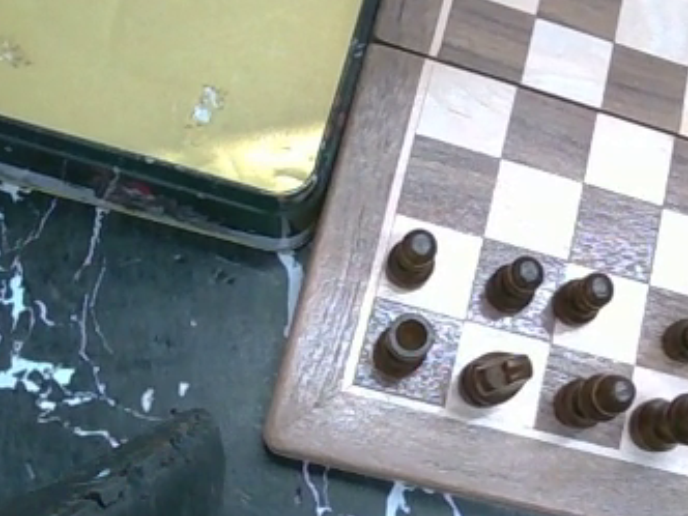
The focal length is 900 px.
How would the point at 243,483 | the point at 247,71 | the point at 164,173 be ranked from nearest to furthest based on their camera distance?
the point at 164,173 < the point at 243,483 < the point at 247,71

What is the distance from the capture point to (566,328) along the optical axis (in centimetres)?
29.7

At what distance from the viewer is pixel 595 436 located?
288 millimetres

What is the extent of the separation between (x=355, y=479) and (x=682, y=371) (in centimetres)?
11.9

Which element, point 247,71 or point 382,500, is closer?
point 382,500

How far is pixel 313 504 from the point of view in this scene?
0.989ft

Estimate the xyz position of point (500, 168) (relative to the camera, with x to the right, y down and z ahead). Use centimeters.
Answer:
(5.5, -3.1, 31.0)

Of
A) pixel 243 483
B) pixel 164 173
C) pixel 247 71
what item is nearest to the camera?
pixel 164 173

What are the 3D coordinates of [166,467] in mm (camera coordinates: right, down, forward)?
(-24, 29, 127)

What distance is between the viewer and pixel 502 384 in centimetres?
25.6

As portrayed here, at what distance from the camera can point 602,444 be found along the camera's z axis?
0.943ft

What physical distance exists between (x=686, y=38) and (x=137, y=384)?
234mm

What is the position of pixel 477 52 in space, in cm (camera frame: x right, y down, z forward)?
(4.9, -7.3, 32.2)

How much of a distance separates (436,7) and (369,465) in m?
0.16

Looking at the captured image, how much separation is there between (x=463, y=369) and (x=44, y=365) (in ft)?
0.45

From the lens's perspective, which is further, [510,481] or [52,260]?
[52,260]

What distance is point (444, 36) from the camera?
323 mm

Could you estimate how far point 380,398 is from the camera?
0.944 ft

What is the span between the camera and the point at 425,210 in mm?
305

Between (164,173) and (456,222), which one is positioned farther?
(456,222)

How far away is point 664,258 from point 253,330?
0.15 metres

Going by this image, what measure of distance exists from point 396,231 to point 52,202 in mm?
117

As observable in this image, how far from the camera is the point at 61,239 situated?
1.054ft
